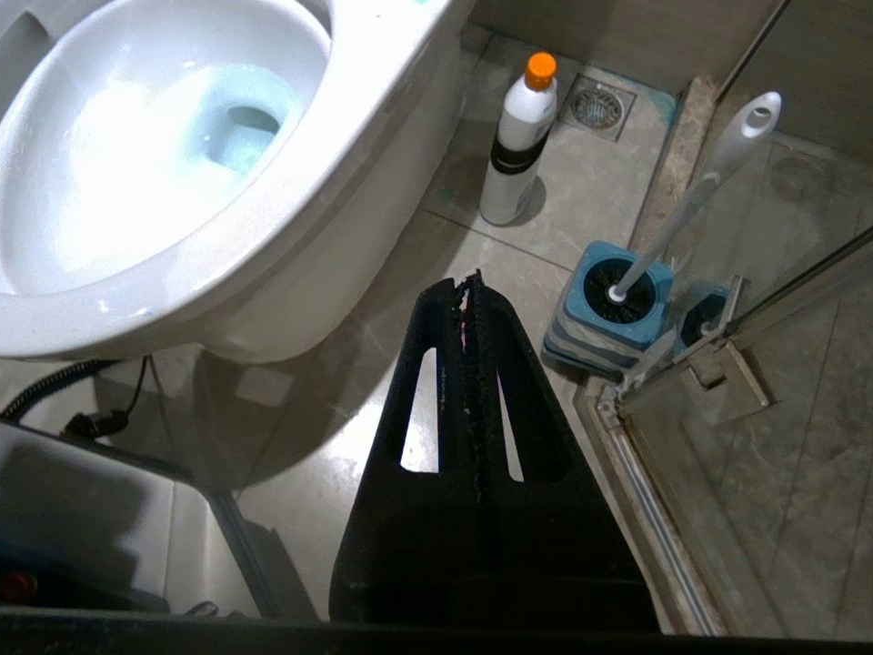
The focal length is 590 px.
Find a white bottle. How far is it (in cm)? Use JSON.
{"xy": [532, 96], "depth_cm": 64.6}
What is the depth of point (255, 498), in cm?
73.8
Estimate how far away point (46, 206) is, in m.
0.530
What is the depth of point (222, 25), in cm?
59.7
